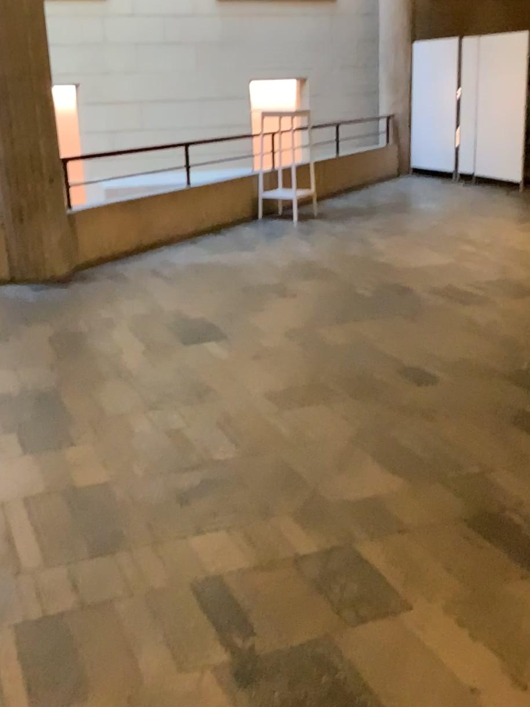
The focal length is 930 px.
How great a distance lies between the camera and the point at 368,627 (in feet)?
8.74

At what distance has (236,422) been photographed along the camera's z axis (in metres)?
4.30

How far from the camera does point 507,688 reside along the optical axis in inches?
92.9

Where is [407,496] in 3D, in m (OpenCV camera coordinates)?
(0.54, 0.55, 3.51)

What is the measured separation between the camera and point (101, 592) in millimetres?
2927

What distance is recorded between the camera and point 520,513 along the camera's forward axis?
3.33 metres

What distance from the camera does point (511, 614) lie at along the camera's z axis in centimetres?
269

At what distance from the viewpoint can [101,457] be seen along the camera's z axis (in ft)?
13.1

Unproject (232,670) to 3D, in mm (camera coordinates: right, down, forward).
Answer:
(-86, 851, 2485)

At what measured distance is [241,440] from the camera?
13.5ft

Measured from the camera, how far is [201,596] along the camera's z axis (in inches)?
112

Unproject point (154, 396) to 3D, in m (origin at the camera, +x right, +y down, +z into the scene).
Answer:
(-0.55, 0.21, 4.63)
